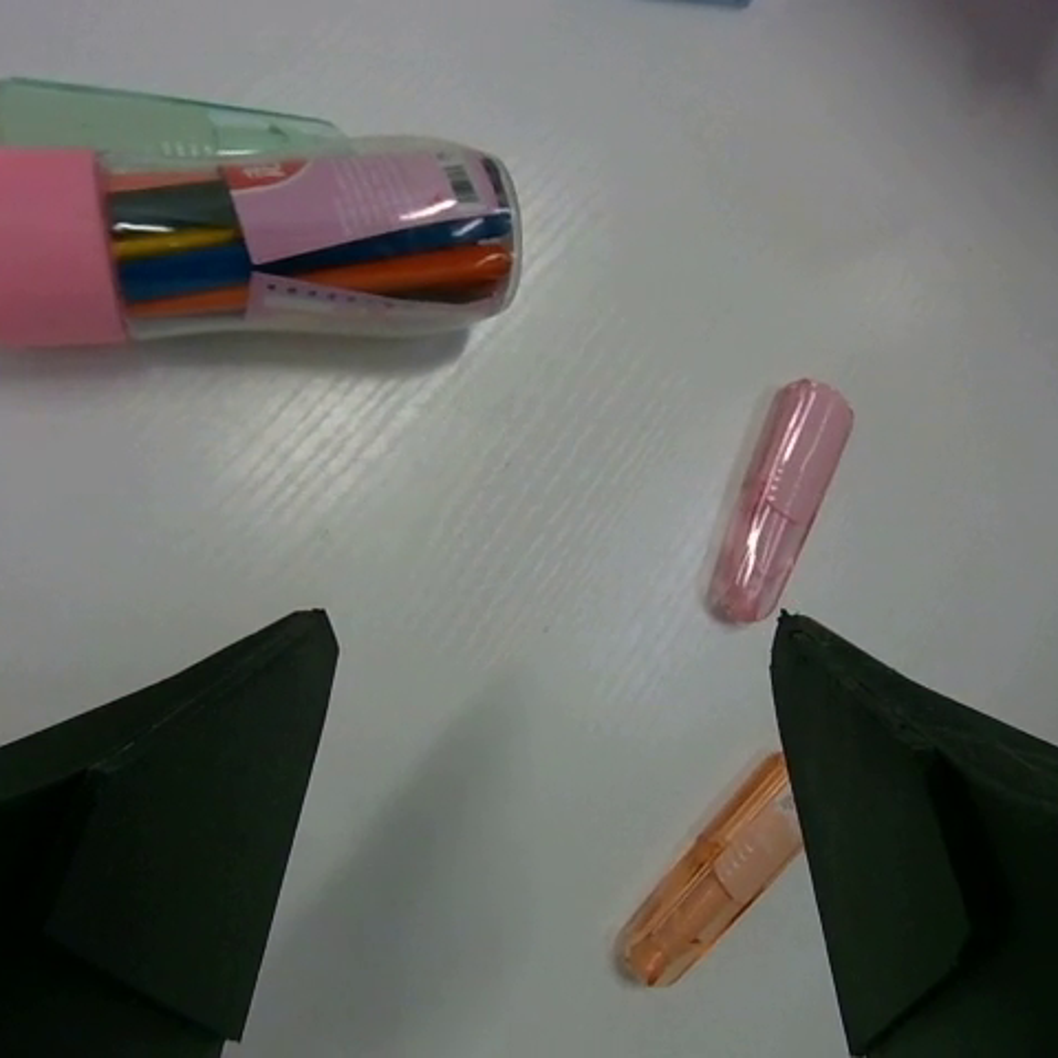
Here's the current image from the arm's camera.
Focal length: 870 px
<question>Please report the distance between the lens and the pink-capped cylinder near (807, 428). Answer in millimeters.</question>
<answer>288</answer>
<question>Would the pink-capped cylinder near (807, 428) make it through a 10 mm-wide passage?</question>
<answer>No</answer>
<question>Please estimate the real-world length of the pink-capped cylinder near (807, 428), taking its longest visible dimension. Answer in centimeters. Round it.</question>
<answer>9</answer>
